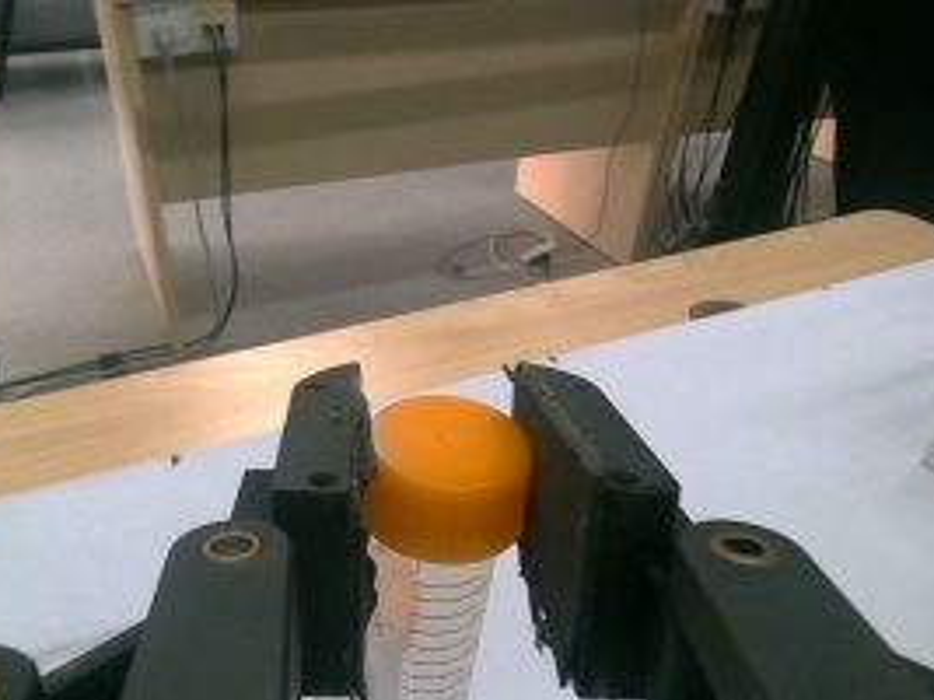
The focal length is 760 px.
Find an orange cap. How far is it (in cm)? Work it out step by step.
Pixel: (449, 484)
Endpoints: (381, 472), (527, 488)
Size in pixels = √((527 − 381)² + (488 − 472)²) = 147 px
Physical size ≈ 1.8 cm
Distance from the camera = focal length × physical size / size in pixels = 760 × 1.8 / 147 = 9.3 cm
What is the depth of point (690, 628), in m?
0.067
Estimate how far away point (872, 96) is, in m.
1.234
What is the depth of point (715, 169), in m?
1.700
